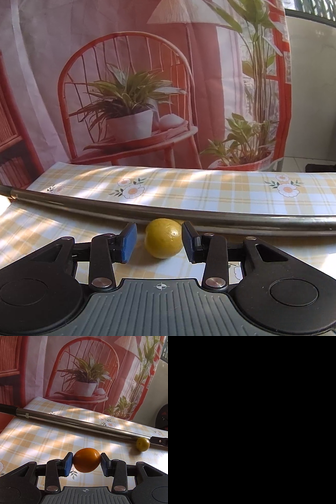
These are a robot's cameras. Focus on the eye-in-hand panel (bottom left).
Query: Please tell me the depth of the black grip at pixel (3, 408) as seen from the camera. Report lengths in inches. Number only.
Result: 12.6
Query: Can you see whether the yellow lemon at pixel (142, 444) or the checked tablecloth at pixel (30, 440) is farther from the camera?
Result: yellow lemon
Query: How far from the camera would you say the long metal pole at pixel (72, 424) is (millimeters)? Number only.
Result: 340
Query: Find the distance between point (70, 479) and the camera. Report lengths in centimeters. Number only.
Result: 21.2
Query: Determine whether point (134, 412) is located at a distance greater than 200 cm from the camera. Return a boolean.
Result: False
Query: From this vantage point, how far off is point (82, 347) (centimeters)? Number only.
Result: 46.9
